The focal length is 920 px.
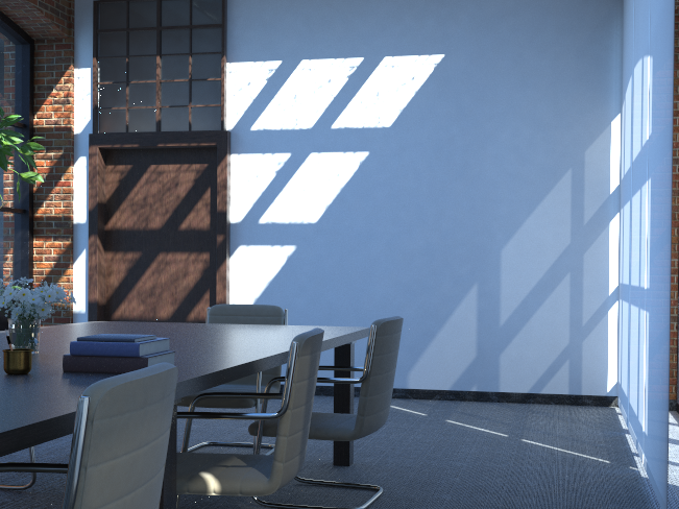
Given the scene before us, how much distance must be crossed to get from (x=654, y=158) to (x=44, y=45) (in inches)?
251

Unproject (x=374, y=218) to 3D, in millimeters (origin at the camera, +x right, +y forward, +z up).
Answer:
(322, 8363, 324)

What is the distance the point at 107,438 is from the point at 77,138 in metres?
7.61

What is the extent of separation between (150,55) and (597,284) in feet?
15.2

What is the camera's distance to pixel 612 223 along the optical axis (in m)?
7.87

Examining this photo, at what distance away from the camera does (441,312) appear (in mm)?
8206

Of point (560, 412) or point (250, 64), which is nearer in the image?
point (560, 412)

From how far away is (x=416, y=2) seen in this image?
27.3ft

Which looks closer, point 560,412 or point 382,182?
point 560,412

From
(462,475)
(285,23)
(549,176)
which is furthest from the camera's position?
(285,23)

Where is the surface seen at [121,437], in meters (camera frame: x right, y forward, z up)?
(-0.46, 1.96, -0.39)

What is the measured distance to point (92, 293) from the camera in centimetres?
891

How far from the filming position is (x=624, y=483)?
4.97 meters

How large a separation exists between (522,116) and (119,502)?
6.66 m

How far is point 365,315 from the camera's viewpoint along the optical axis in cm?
837

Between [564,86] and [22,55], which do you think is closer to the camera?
[564,86]

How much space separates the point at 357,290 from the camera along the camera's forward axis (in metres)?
8.39

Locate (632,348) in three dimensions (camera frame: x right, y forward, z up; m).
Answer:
(2.00, 6.22, -0.64)

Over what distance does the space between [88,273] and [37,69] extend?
2.06 meters

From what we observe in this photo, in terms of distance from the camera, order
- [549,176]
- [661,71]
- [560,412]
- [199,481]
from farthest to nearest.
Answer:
[549,176], [560,412], [661,71], [199,481]

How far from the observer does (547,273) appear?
7991 millimetres

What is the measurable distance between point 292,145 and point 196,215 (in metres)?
1.15

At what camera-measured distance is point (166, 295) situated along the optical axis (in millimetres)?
8894
